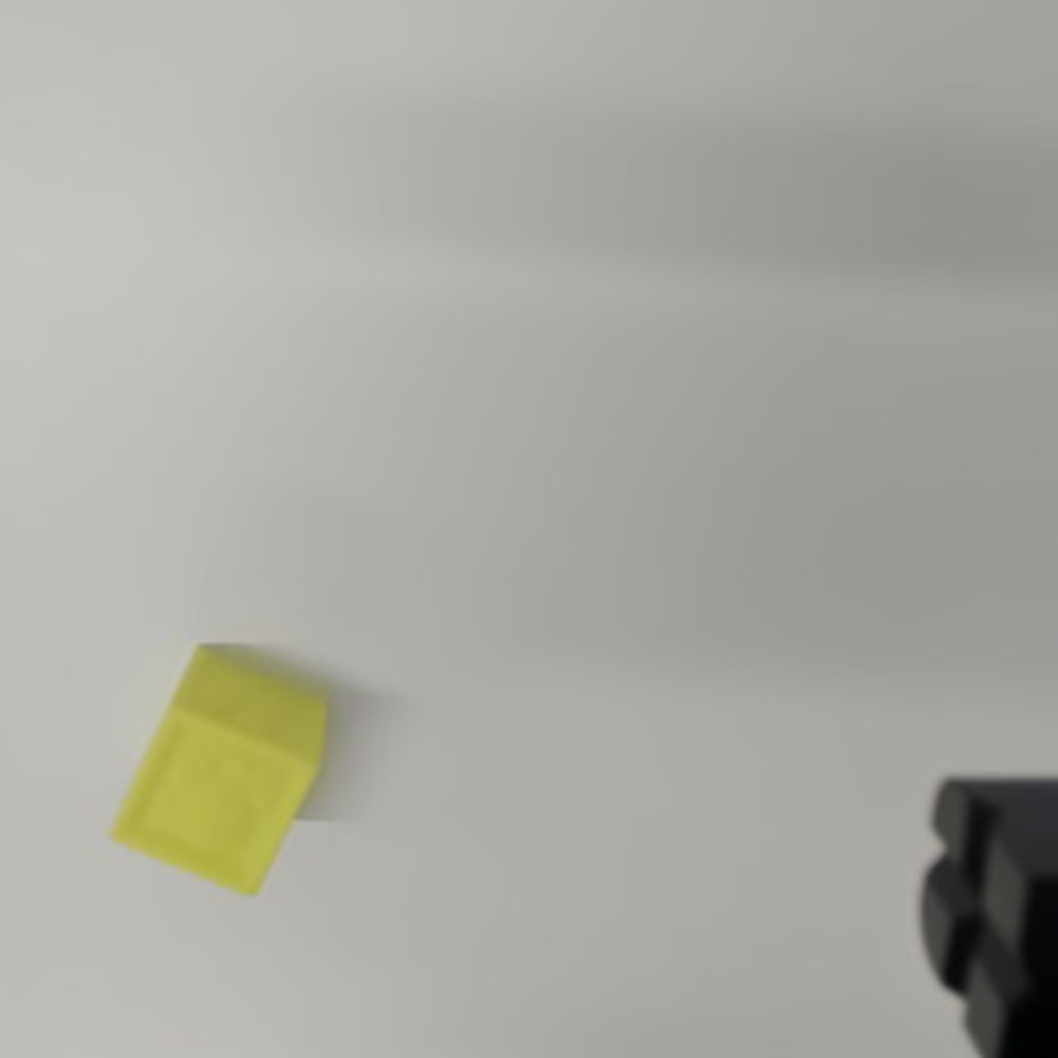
How wide does the hand have to open to take the yellow cube (m)? No need to be exact. Digits only.
0.05
The yellow cube seen at x=228, y=768 is how far from the plain white table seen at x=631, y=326 (m)? No need to be exact. Digits only.
0.21
Please estimate the real-world length of the yellow cube, taking its longest visible dimension. (in m) No need to be exact. Digits only.
0.08
